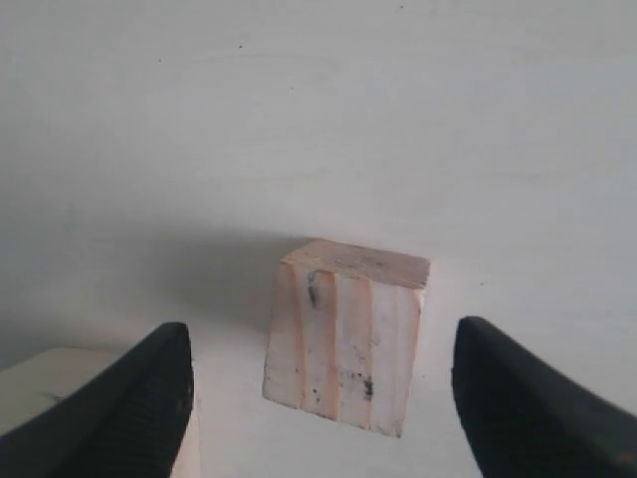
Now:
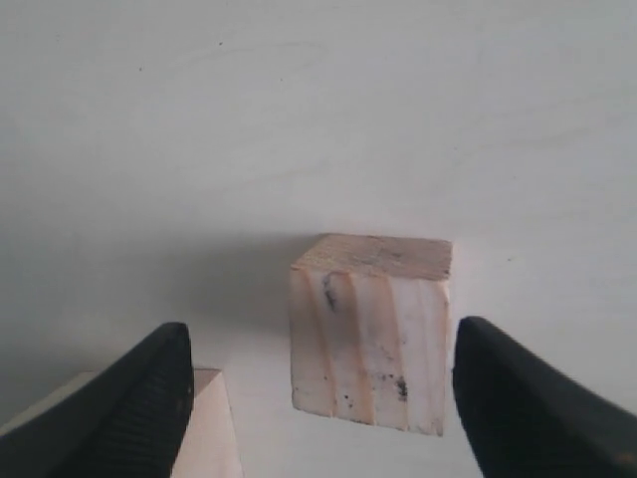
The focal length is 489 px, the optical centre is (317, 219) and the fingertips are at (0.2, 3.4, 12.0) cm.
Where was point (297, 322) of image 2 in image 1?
[277, 314]
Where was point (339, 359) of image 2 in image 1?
[313, 354]
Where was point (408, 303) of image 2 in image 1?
[385, 307]
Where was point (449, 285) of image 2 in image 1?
[424, 294]
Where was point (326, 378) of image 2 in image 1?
[298, 371]
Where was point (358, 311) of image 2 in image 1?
[337, 309]
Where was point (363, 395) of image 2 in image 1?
[331, 391]
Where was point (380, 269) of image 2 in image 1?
[363, 273]
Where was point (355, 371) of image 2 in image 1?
[327, 367]
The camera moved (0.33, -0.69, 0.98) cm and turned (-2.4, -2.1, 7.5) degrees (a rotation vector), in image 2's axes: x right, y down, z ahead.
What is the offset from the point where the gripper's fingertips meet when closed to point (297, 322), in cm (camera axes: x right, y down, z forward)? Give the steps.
In image 1: (277, 314)
Lens distortion: small
Without the rotation = (277, 314) rotated by (2.4, 2.1, -7.5) degrees = (306, 296)
Disparity in y = 296 - 322 = -26 px
Pixels from centre = 296 - 219 = 77 px
Depth = (focal length · move down - pixels from centre · move ahead) / disparity = (489 · (-0.69) - 77 · 0.98) / (-26) = (-337.41 - 75.46) / (-26) = -412.87 / (-26) = 15.9 cm
Right of the camera = (x - centre x) · depth / focal length = (297 - 317) · 15.9 / 489 = -0.7 cm
Down from the camera = (y - centre y) · depth / focal length = (322 - 219) · 15.9 / 489 = 3.3 cm
From the fingertips = (right, down, depth) - fingertips = (-0.7, 3.3, 15.9) - (0.2, 3.4, 12.0) = (-0.9, -0.1, 3.9) cm
Between the fingers? no
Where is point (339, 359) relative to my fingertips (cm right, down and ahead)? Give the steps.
In image 1: (313, 354)
Lens distortion: small
Without the rotation = (313, 354) rotated by (2.4, 2.1, -7.5) degrees = (347, 331)
Disparity in y = 331 - 359 = -28 px
Pixels from centre = 331 - 219 = 112 px
Depth = (focal length · move down - pixels from centre · move ahead) / disparity = (489 · (-0.69) - 112 · 0.98) / (-28) = (-337.41 - 109.76) / (-28) = -447.17 / (-28) = 16.0 cm
Right of the camera = (x - centre x) · depth / focal length = (339 - 317) · 16.0 / 489 = 0.7 cm
Down from the camera = (y - centre y) · depth / focal length = (359 - 219) · 16.0 / 489 = 4.6 cm
From the fingertips = (right, down, depth) - fingertips = (0.7, 4.6, 16.0) - (0.2, 3.4, 12.0) = (0.5, 1.2, 4.0) cm
Between the fingers? no
